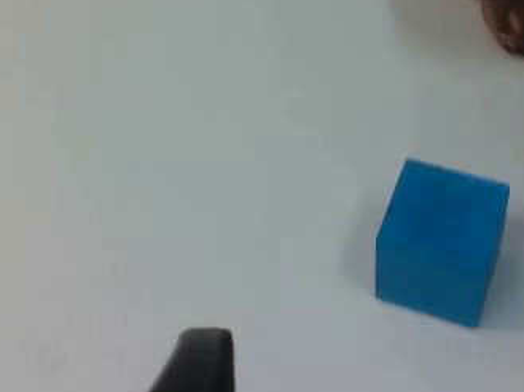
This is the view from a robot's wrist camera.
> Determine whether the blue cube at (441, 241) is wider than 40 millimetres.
Yep.
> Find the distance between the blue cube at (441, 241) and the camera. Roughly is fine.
~42 centimetres.
